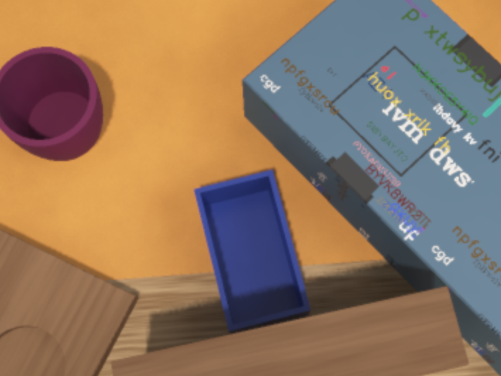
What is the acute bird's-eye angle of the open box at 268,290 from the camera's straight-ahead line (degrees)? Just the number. 12
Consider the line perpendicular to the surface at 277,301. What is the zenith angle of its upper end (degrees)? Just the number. 0
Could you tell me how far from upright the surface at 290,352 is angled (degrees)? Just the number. 90
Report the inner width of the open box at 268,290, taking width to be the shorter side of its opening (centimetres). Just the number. 3
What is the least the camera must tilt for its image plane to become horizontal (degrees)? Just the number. 17
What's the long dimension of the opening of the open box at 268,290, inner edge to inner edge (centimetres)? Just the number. 6
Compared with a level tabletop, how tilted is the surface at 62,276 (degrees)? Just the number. 0
